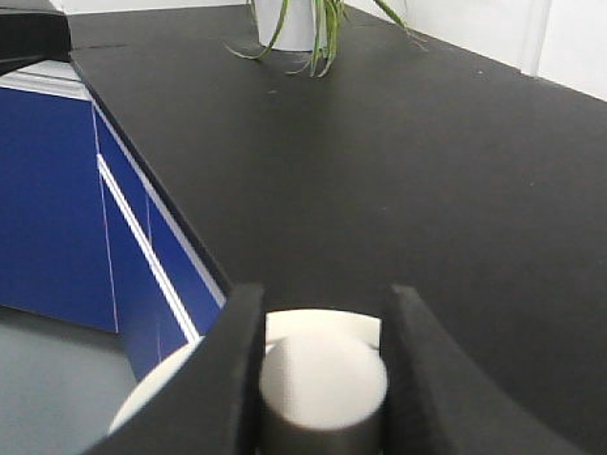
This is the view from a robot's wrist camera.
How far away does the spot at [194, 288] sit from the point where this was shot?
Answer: 0.82 m
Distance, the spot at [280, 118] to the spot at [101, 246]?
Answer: 0.67 m
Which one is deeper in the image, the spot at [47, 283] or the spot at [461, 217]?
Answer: The spot at [47, 283]
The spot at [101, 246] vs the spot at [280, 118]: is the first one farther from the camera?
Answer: Yes
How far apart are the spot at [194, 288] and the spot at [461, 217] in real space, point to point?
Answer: 0.34 m
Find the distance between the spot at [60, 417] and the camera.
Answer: 1.39 m
